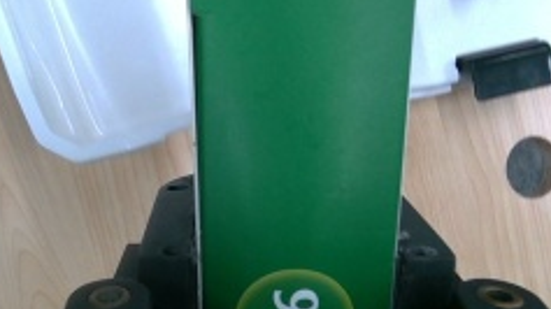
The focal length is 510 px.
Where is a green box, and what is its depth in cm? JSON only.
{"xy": [301, 24], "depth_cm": 6.5}
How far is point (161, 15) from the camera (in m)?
0.341
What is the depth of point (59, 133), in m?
0.218
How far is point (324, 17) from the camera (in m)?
0.065
